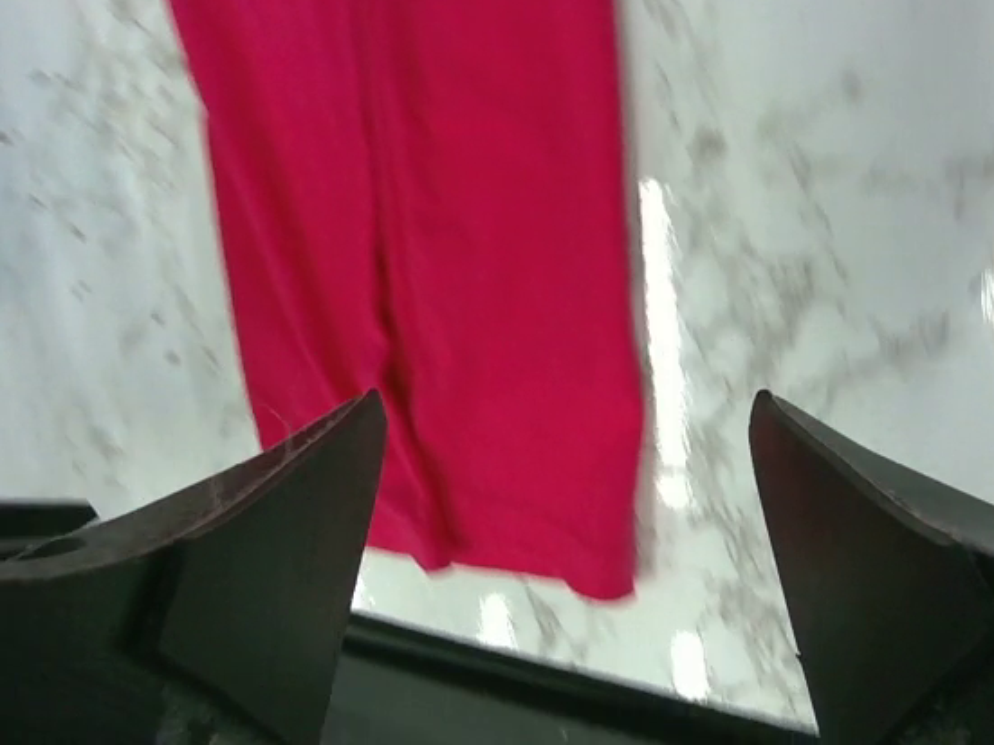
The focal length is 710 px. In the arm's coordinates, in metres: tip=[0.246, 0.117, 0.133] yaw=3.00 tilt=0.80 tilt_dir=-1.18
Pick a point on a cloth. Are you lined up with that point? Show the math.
Cloth: at (403, 40)
Spot straight below the gripper: (725, 310)
Offset right in the image ~ -0.137 m
Offset up in the image ~ 0.104 m
Image right, in the arm's axes = (cos(yaw), sin(yaw)) = (cos(3.00), sin(3.00)) = (-0.990, 0.141)
Image up, in the arm's axes = (-sin(yaw), cos(yaw)) = (-0.141, -0.990)
Move = offset right * image right + offset up * image up = -0.137 * (-0.990, 0.141) + 0.104 * (-0.141, -0.990) = (0.121, -0.122) m
Goal = tip + move = (0.246, 0.117) + (0.121, -0.122) = (0.367, -0.005) m
Length of the move = sqrt(0.121**2 + (-0.122)**2) = 0.172 m
Lined up (within 0.02 m)? 0.172 >= 0.02, so no
